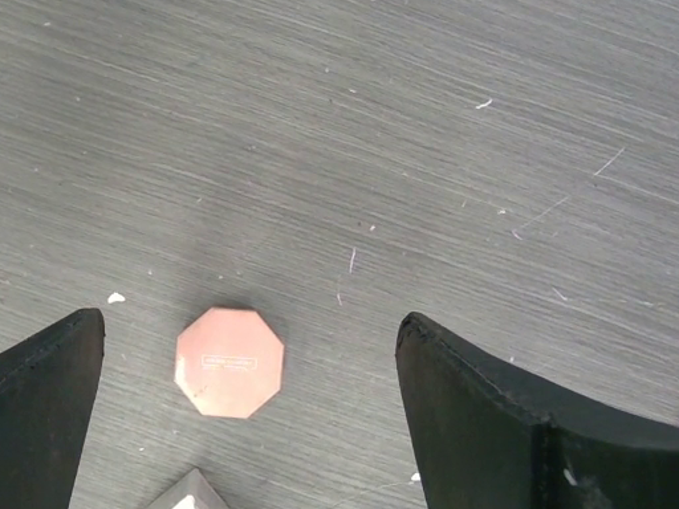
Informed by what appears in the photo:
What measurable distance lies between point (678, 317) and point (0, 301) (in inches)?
17.46

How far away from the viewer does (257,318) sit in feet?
1.103

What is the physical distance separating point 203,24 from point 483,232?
229mm

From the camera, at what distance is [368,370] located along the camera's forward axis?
37.6cm

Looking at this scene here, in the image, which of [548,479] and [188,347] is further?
[188,347]

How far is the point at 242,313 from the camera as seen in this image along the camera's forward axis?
33.4cm

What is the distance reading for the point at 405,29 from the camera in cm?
39.1

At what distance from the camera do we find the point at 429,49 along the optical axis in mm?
393

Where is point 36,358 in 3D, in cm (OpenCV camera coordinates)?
(-5.7, 2.0, 10.1)

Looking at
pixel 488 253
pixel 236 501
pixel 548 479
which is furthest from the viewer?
pixel 488 253

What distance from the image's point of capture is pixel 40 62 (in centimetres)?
34.8

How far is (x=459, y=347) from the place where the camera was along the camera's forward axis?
0.120m

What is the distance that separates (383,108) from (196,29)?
13.3 cm

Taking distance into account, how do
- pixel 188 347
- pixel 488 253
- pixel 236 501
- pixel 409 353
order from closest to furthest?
pixel 409 353, pixel 188 347, pixel 236 501, pixel 488 253

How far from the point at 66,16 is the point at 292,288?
231 mm

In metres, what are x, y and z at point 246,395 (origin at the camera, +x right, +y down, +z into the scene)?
(-0.055, 0.083, 0.332)

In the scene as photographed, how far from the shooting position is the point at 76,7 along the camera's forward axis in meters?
0.353

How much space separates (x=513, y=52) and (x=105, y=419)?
14.21 inches

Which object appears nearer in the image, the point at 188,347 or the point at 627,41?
the point at 188,347

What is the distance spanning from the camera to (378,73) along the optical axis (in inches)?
15.22

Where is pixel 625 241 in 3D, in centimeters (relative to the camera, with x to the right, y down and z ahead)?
(18.7, -0.8, 41.0)

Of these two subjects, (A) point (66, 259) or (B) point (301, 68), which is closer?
(A) point (66, 259)

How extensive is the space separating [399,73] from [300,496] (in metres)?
0.282
